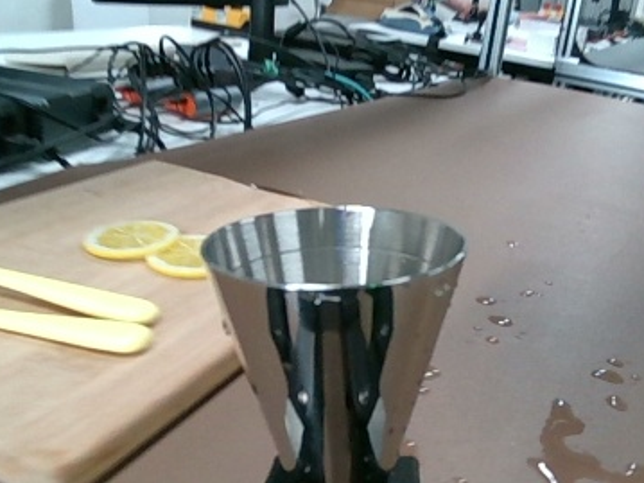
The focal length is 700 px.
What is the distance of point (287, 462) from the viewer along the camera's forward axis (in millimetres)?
123

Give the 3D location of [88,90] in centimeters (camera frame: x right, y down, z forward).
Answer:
(-22.9, -15.0, 71.0)

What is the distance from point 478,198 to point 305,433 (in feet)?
1.929

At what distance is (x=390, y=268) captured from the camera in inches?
5.42

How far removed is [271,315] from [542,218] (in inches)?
22.58

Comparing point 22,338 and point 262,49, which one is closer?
point 22,338

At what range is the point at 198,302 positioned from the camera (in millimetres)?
392

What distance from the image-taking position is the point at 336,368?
0.349 ft

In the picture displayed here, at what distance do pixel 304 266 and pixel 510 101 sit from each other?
3.777ft

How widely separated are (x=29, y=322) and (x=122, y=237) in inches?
4.41

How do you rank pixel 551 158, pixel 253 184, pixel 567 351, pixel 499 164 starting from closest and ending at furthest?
pixel 567 351 → pixel 253 184 → pixel 499 164 → pixel 551 158

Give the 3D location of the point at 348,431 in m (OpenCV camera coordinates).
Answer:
(0.005, 0.031, 0.113)

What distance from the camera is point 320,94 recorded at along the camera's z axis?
43.23 inches

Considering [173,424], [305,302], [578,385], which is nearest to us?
[305,302]

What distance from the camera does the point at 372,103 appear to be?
3.467 feet

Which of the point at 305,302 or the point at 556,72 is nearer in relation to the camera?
the point at 305,302

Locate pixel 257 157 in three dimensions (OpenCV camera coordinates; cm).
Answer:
(-6.6, -8.8, 73.3)

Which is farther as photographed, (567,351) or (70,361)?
(567,351)

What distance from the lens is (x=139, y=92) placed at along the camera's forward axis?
84.2cm

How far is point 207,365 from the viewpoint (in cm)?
33.9

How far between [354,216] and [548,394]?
267mm

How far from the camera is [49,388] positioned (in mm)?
311

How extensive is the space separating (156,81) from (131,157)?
0.252 metres
